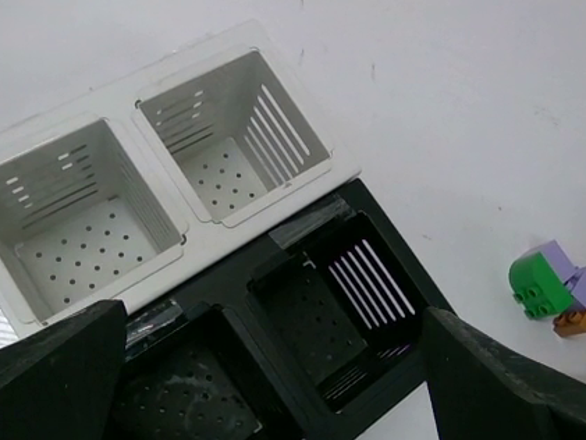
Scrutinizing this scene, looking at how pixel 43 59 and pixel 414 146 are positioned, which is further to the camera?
pixel 414 146

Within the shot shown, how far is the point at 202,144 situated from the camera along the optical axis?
0.379 metres

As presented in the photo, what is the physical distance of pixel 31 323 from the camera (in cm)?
23.5

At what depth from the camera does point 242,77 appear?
1.063ft

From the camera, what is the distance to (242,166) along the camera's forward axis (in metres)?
0.396

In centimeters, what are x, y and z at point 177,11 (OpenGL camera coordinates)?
(-9.3, 16.7, -45.1)

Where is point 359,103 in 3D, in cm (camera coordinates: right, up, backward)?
(5.6, 9.7, -46.7)

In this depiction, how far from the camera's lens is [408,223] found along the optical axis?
1.457ft

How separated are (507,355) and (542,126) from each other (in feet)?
1.514

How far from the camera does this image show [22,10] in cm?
42.0

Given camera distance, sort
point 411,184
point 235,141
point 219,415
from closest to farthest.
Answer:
1. point 219,415
2. point 235,141
3. point 411,184

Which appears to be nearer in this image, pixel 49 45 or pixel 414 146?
pixel 49 45

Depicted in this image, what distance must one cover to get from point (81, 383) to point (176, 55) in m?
0.214

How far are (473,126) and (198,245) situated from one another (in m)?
0.320

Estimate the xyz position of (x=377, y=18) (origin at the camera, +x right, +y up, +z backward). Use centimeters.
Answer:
(7.6, 17.9, -49.9)

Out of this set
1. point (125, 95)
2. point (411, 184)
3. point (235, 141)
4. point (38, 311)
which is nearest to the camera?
point (38, 311)

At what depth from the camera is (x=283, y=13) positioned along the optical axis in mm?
476

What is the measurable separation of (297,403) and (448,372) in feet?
0.477

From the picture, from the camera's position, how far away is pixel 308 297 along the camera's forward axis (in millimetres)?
377

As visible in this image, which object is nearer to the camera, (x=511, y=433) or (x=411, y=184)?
(x=511, y=433)

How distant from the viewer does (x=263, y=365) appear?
0.254 m

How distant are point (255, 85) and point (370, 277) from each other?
13.3 centimetres

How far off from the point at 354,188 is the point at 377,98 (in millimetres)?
203
